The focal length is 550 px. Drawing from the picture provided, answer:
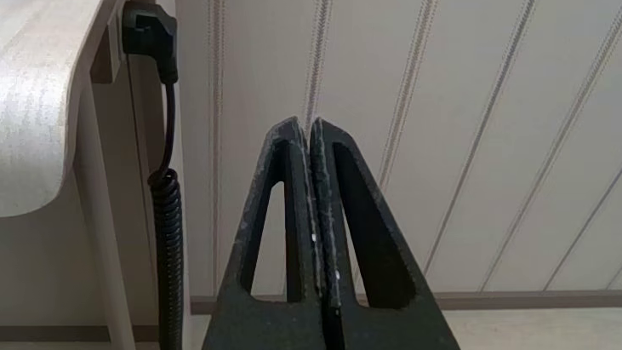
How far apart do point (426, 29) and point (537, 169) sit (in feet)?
0.95

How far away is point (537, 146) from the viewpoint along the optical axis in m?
0.73

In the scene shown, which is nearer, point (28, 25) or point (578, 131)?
point (28, 25)

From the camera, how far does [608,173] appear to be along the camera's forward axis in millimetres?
785

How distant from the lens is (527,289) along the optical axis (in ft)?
3.19

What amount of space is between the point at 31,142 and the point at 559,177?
72.3 centimetres

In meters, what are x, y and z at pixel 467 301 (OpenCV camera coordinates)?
(0.264, 0.215, 0.970)

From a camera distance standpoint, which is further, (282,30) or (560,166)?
(560,166)

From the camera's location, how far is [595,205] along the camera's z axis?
0.83 metres

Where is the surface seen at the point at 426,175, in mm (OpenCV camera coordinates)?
(151, -2, 745)

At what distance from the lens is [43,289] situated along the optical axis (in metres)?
0.80

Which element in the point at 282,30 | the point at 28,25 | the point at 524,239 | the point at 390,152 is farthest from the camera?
the point at 524,239

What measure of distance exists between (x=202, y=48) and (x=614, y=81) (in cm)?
48.2

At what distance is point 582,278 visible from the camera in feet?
3.16

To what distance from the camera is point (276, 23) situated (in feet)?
1.84

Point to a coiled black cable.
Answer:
(168, 246)

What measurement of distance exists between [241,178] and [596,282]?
0.66 m

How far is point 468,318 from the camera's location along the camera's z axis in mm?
991
